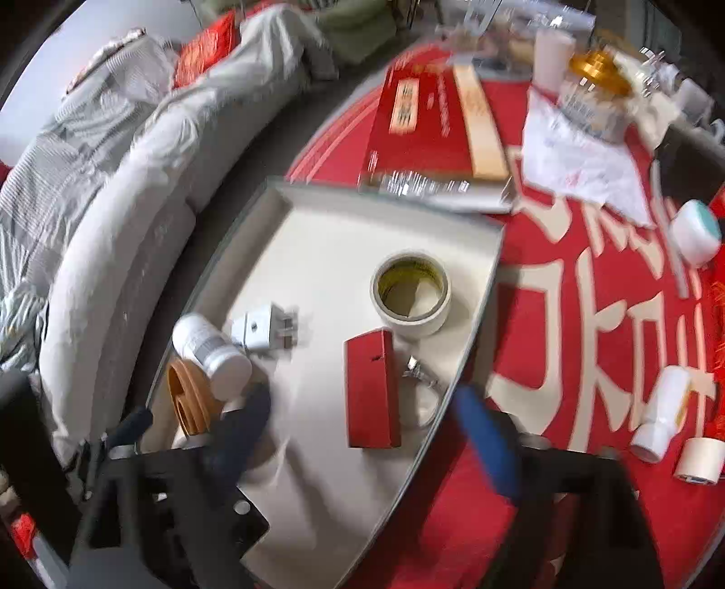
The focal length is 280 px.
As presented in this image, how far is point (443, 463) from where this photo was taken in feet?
0.485

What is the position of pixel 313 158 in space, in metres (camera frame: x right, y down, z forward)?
(-0.059, -0.170, 0.278)

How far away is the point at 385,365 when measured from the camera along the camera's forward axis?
15.2 centimetres

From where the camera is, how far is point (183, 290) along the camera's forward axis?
851mm

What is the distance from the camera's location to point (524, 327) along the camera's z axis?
0.539 feet

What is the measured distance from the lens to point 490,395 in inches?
6.13

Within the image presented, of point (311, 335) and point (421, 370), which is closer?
point (421, 370)

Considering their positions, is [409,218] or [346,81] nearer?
[409,218]

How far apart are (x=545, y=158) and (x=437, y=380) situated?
0.234 m

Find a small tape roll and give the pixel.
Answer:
(700, 460)

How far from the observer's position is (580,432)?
0.423ft

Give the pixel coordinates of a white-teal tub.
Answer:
(696,230)

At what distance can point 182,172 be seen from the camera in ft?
2.023

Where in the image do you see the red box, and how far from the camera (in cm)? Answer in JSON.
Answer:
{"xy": [372, 390], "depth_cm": 15.2}

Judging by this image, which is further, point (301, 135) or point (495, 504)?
point (301, 135)

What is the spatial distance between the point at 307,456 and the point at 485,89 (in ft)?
1.525

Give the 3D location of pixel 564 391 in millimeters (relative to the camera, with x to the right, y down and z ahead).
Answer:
(129, 53, 142)

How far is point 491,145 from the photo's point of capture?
0.198 meters

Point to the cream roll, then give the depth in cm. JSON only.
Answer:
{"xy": [410, 294], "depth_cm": 18.8}

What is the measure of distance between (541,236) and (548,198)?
4.7 centimetres

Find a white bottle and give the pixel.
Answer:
(662, 417)

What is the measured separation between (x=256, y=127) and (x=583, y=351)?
1.170 m
